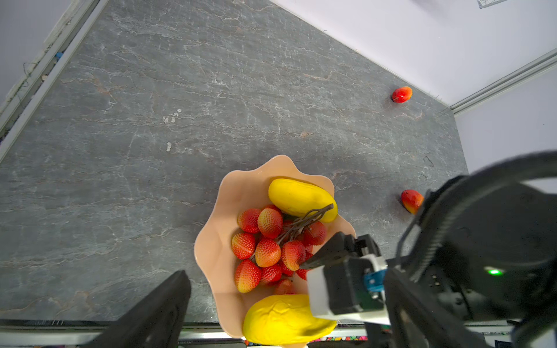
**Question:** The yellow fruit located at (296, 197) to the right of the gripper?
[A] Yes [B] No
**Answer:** A

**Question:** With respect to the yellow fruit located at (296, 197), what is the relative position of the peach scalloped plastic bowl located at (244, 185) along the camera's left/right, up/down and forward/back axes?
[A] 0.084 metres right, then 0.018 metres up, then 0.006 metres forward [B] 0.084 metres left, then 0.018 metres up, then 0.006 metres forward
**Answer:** B

